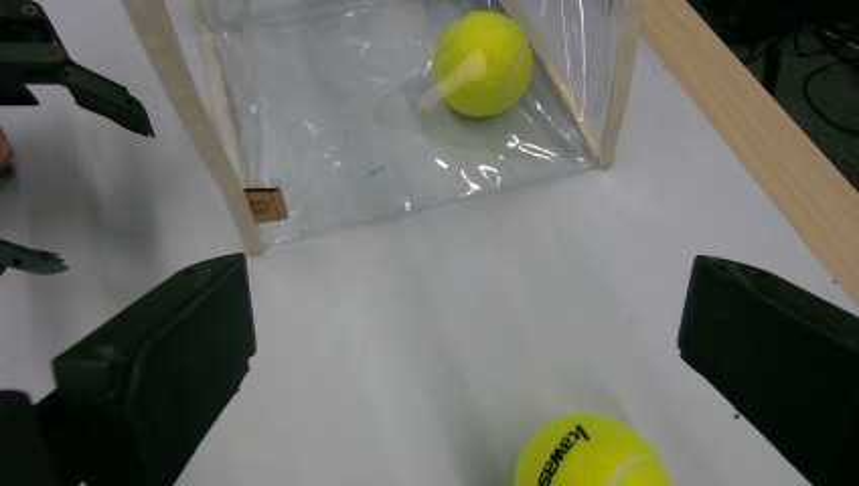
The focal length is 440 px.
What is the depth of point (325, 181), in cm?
29.1
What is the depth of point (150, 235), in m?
0.27
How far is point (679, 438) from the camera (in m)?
0.23
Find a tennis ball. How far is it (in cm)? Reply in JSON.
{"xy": [485, 57], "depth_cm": 27.2}
